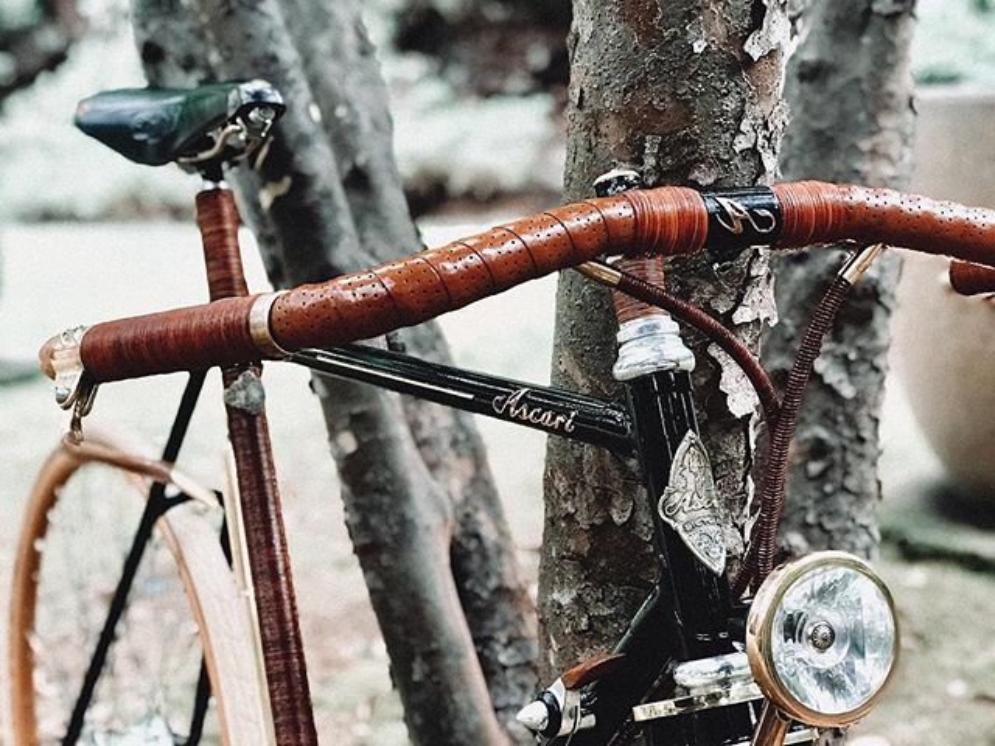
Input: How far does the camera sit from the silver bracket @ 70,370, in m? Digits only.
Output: 0.966
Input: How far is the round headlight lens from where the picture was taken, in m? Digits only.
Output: 0.889
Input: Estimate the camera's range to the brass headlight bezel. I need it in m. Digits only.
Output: 0.872
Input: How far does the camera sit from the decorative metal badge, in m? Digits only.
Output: 0.961
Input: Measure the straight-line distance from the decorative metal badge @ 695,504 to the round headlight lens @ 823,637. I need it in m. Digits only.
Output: 0.109
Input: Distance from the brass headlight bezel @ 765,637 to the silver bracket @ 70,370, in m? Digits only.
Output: 0.396
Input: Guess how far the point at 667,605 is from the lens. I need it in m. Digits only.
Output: 0.969
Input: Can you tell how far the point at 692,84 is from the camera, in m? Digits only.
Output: 1.055
